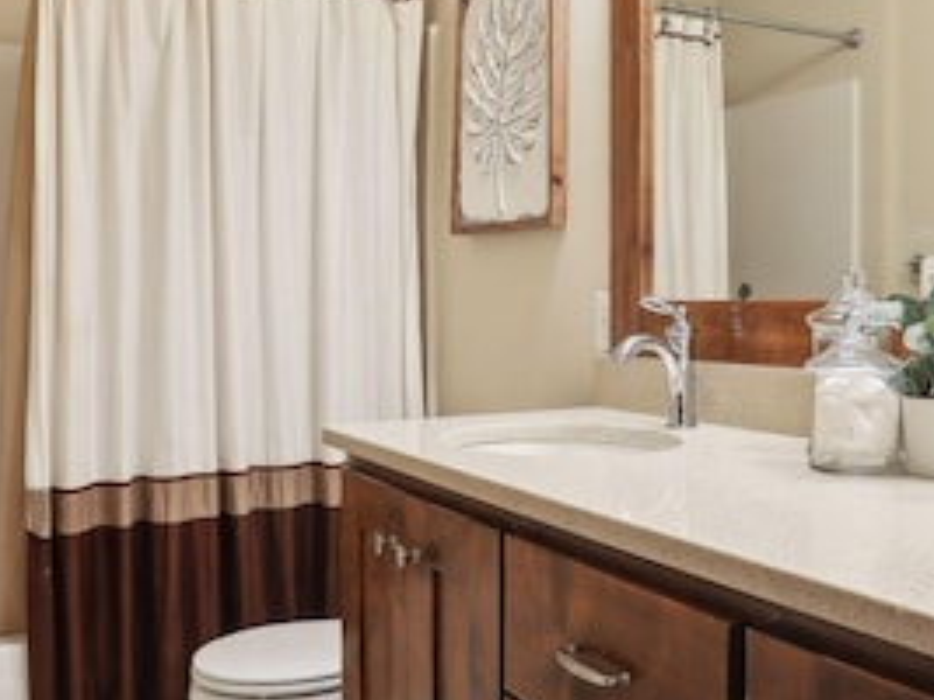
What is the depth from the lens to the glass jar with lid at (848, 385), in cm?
129.8
